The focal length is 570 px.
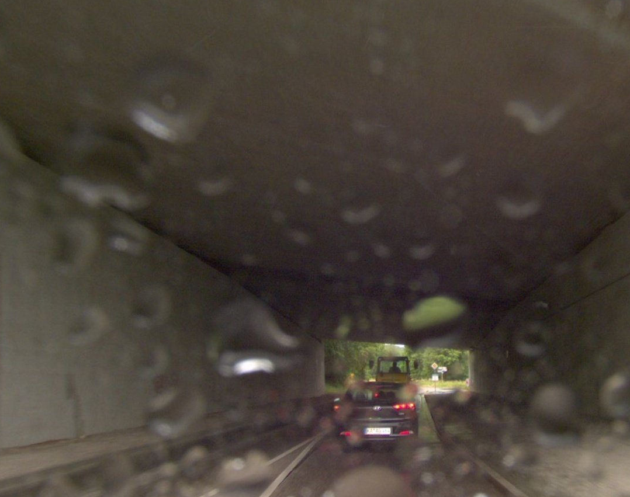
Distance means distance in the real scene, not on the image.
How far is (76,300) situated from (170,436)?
4.09 m

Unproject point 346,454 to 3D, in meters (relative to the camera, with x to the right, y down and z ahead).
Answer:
(0.63, 3.96, 10.60)

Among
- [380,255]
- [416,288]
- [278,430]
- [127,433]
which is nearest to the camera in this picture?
[127,433]

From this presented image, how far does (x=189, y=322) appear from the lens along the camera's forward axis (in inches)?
850

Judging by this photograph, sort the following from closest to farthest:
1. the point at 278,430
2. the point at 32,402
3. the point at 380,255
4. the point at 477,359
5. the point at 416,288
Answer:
the point at 32,402, the point at 278,430, the point at 380,255, the point at 416,288, the point at 477,359

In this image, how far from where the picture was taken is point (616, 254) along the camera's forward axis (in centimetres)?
1527

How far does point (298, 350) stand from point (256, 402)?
38.1 feet

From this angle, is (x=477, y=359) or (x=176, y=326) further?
(x=477, y=359)

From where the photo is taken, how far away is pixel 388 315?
38.4m

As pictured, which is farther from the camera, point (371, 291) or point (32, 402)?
point (371, 291)

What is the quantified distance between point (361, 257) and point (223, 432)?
9.96m

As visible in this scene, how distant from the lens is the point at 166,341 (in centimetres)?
1959

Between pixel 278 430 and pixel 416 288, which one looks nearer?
pixel 278 430

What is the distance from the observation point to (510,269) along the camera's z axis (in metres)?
24.2

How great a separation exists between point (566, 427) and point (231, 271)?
62.3 feet

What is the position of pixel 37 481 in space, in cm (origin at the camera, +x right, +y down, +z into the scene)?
(-423, 350, 852)

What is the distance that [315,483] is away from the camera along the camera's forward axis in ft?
25.7

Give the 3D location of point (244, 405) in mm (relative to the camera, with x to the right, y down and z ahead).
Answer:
(-3409, 7501, 27068)

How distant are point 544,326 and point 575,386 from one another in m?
5.28

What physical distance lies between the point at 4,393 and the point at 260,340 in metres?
19.1

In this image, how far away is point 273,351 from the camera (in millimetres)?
33336

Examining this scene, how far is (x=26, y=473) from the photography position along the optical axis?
337 inches

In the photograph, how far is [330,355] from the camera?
59.0m
